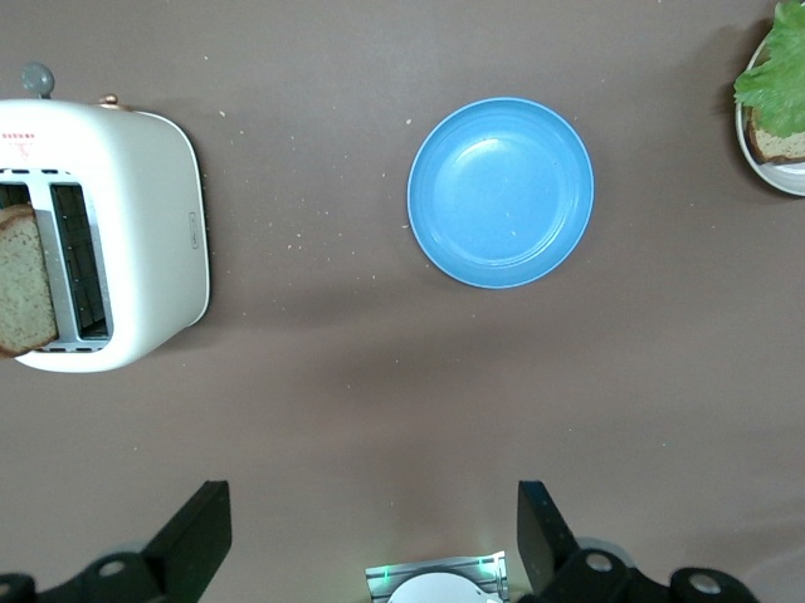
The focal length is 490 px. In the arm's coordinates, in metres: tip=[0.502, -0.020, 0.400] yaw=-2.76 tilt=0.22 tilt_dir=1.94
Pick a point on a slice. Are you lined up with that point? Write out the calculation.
Slice: at (27, 304)
Where the gripper would land: (397, 251)
Error right in the picture ≈ -0.285 m
Error up in the picture ≈ 0.002 m
Picture right, in the arm's axes = (cos(yaw), sin(yaw)) = (cos(-2.76), sin(-2.76)) = (-0.928, -0.372)
Picture up, in the arm's axes = (-sin(yaw), cos(yaw)) = (0.372, -0.928)
Move = error right × picture right + error up × picture up = -0.285 × (-0.928, -0.372) + 0.002 × (0.372, -0.928) = (0.265, 0.104) m
Target = tip + move = (0.502, -0.020) + (0.265, 0.104) = (0.767, 0.084) m
Distance to move = √(0.265² + 0.104²) = 0.285 m
Lined up (within 0.02 m)? 0.285 ≥ 0.02, so no
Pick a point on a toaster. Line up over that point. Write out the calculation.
Toaster: at (107, 172)
Where the gripper would land: (397, 251)
Error right in the picture ≈ -0.218 m
Error up in the picture ≈ 0.098 m
Picture right, in the arm's axes = (cos(yaw), sin(yaw)) = (cos(-2.76), sin(-2.76)) = (-0.928, -0.372)
Picture up, in the arm's axes = (-sin(yaw), cos(yaw)) = (0.372, -0.928)
Move = error right × picture right + error up × picture up = -0.218 × (-0.928, -0.372) + 0.098 × (0.372, -0.928) = (0.239, -0.010) m
Target = tip + move = (0.502, -0.020) + (0.239, -0.010) = (0.741, -0.030) m
Distance to move = √(0.239² + (-0.010)²) = 0.239 m
Lined up to begin with (within 0.02 m)? 0.239 ≥ 0.02, so no
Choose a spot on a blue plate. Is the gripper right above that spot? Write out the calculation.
Blue plate: at (501, 175)
Where the gripper would land: (397, 251)
Error right in the picture ≈ 0.114 m
Error up in the picture ≈ 0.083 m
Picture right, in the arm's axes = (cos(yaw), sin(yaw)) = (cos(-2.76), sin(-2.76)) = (-0.928, -0.372)
Picture up, in the arm's axes = (-sin(yaw), cos(yaw)) = (0.372, -0.928)
Move = error right × picture right + error up × picture up = 0.114 × (-0.928, -0.372) + 0.083 × (0.372, -0.928) = (-0.075, -0.119) m
Target = tip + move = (0.502, -0.020) + (-0.075, -0.119) = (0.427, -0.139) m
Distance to move = √((-0.075)² + (-0.119)²) = 0.141 m
Lined up (within 0.02 m)? 0.141 ≥ 0.02, so no
